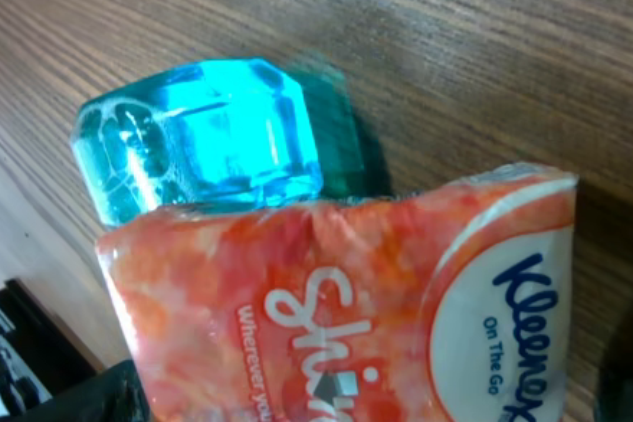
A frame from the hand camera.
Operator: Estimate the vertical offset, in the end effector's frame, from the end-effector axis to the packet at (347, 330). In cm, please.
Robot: up: 2.6
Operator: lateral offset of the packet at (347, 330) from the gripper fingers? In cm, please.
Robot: left: 0.4
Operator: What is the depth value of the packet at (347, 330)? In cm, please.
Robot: 7.0
